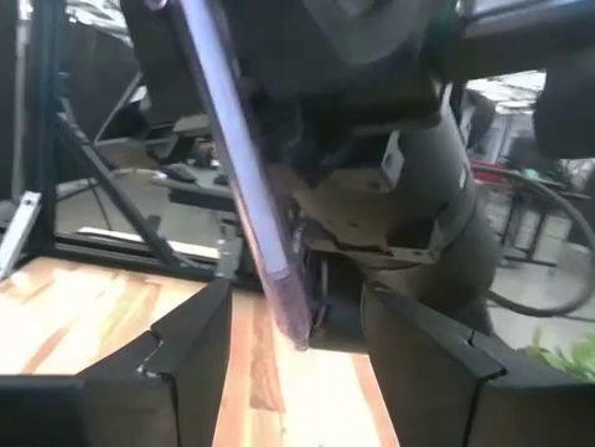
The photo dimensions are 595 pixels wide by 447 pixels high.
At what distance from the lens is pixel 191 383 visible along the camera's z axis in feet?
0.209

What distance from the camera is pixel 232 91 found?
0.270 ft

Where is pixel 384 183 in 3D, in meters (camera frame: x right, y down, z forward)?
(0.022, -0.010, 0.105)

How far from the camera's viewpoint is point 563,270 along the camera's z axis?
5077mm

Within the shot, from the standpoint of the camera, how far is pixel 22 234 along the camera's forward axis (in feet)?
1.910

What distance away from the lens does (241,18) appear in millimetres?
76

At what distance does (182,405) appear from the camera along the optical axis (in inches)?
2.35

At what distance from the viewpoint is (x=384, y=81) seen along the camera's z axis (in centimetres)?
7.8

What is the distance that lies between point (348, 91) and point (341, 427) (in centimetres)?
40.5

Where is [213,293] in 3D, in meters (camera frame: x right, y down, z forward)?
(-0.020, 0.016, 0.092)

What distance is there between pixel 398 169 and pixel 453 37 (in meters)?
0.032

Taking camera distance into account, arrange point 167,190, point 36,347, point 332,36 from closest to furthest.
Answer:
point 332,36
point 36,347
point 167,190

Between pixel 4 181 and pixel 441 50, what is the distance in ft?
12.434

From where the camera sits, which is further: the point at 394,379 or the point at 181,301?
the point at 181,301

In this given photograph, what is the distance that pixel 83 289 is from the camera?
56.6 cm

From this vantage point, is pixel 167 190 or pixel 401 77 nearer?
pixel 401 77

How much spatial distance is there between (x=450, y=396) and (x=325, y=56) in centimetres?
6.3
